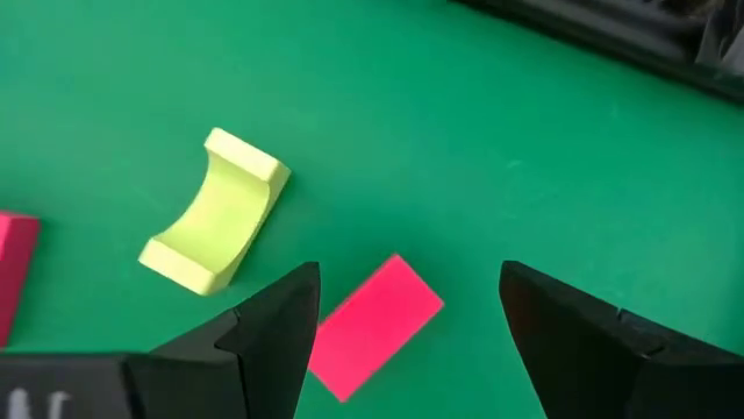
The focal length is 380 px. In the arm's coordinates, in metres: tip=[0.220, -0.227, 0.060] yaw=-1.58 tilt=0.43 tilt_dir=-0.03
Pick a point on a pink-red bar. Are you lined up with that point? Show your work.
Pink-red bar: pixel (374, 326)
Where the gripper would land: (396, 263)
Gap right in the image ≈ -0.009 m
Gap up in the image ≈ -0.025 m
Image right, in the arm's axes = (cos(yaw), sin(yaw)) = (cos(-1.58), sin(-1.58)) = (-0.009, -1.000)
Image up, in the arm's axes = (-sin(yaw), cos(yaw)) = (1.000, -0.009)
Move = gap right × image right + gap up × image up = -0.009 × (-0.009, -1.000) + (-0.025) × (1.000, -0.009) = (-0.025, 0.009) m
Target = tip + move = (0.220, -0.227) + (-0.025, 0.009) = (0.195, -0.218) m
Distance to move = √((-0.025)² + 0.009²) = 0.027 m
Lined up (within 0.02 m)? 0.027 ≥ 0.02, so no
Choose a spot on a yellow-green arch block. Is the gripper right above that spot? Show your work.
Yellow-green arch block: pixel (217, 212)
Where the gripper would land: (396, 263)
Gap right in the image ≈ -0.075 m
Gap up in the image ≈ 0.021 m
Image right, in the arm's axes = (cos(yaw), sin(yaw)) = (cos(-1.58), sin(-1.58)) = (-0.009, -1.000)
Image up, in the arm's axes = (-sin(yaw), cos(yaw)) = (1.000, -0.009)
Move = gap right × image right + gap up × image up = -0.075 × (-0.009, -1.000) + 0.021 × (1.000, -0.009) = (0.022, 0.075) m
Target = tip + move = (0.220, -0.227) + (0.022, 0.075) = (0.242, -0.152) m
Distance to move = √(0.022² + 0.075²) = 0.078 m
Lined up (within 0.02 m)? 0.078 ≥ 0.02, so no
